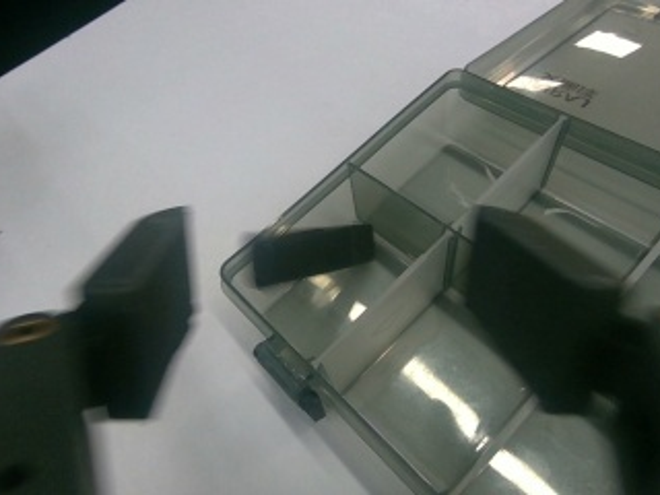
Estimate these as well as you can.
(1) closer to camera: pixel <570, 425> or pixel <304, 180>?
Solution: Pixel <570, 425> is nearer the lens.
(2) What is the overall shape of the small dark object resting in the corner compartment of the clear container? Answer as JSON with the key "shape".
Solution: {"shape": "rectangular block"}
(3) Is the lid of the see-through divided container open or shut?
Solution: The lid is open.
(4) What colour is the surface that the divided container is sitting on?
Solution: The surface is white.
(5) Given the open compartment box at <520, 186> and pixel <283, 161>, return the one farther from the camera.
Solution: I think pixel <283, 161>.
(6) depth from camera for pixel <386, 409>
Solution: Around 161 millimetres.
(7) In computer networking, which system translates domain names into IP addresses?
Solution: The Domain Name System (DNS)
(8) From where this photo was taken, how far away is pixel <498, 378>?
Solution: Looks like 162 millimetres.
